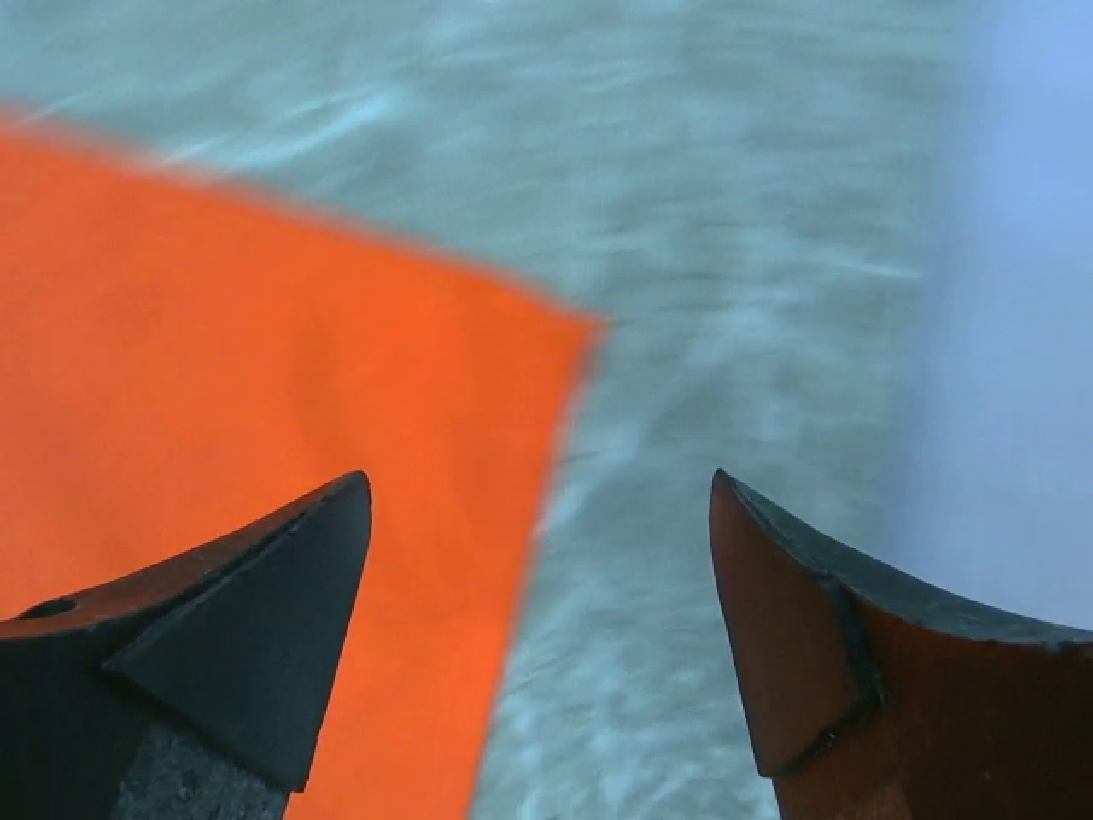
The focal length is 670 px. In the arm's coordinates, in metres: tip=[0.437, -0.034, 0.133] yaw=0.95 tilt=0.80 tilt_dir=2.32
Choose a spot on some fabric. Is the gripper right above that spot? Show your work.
Fabric: at (214, 351)
Going straight down, the gripper lands at: (490, 424)
Offset right in the picture ≈ -0.102 m
Offset up in the picture ≈ 0.031 m
Picture right, in the arm's axes = (cos(yaw), sin(yaw)) = (cos(0.95), sin(0.95)) = (0.582, 0.813)
Picture up, in the arm's axes = (-sin(yaw), cos(yaw)) = (-0.813, 0.582)
Move = offset right × picture right + offset up × picture up = -0.102 × (0.582, 0.813) + 0.031 × (-0.813, 0.582) = (-0.085, -0.065) m
New position = tip + move = (0.437, -0.034) + (-0.085, -0.065) = (0.352, -0.099) m
Length of the move = √((-0.085)² + (-0.065)²) = 0.107 m
Lined up (within 0.02 m)? 0.107 ≥ 0.02, so no
